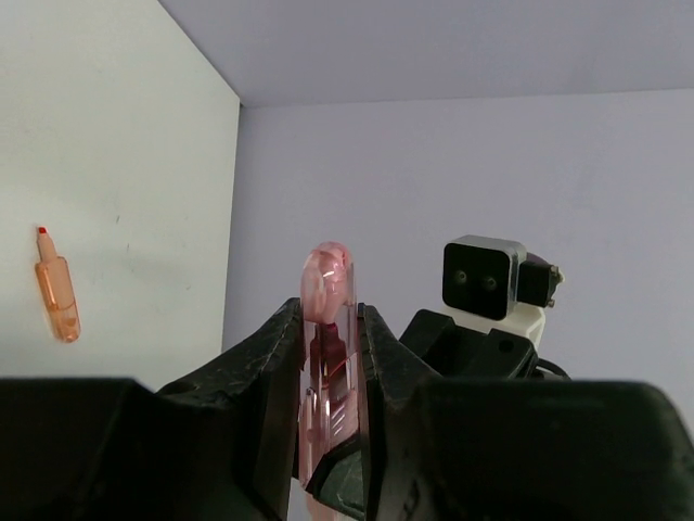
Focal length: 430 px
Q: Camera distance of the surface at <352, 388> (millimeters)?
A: 137 mm
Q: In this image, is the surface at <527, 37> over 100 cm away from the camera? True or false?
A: false
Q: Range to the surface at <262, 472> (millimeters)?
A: 86 mm
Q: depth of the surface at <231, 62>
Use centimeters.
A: 69.3 cm
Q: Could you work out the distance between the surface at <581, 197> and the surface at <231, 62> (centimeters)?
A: 62.6 cm
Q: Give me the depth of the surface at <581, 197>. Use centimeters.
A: 71.5 cm
